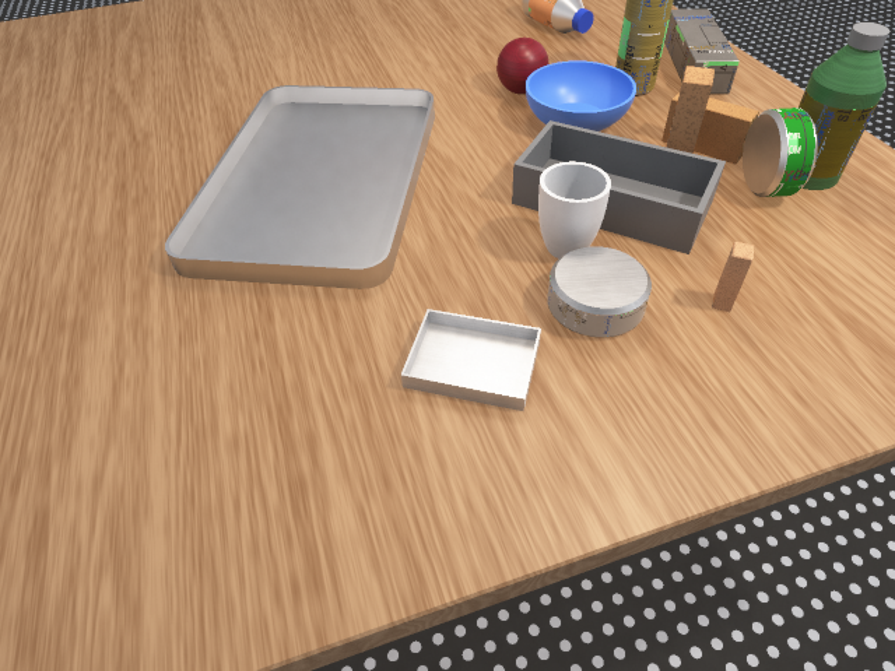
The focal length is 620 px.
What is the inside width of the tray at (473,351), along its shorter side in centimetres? Approx. 7.0 cm.
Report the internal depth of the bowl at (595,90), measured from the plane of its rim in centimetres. Approx. 4.1 cm.
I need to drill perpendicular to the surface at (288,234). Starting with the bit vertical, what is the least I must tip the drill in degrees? Approx. 0 degrees.
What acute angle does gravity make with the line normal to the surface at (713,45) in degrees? Approx. 0 degrees.
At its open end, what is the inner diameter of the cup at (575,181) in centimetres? Approx. 5.5 cm.
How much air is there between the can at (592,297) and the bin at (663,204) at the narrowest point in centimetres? Approx. 6.1 cm.
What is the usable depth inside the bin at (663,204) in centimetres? Approx. 4.2 cm.
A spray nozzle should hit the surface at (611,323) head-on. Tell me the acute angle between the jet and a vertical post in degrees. Approx. 90 degrees.
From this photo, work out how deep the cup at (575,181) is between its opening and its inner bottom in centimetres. Approx. 6.7 cm.
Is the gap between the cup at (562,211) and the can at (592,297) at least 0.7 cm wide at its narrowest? Yes.
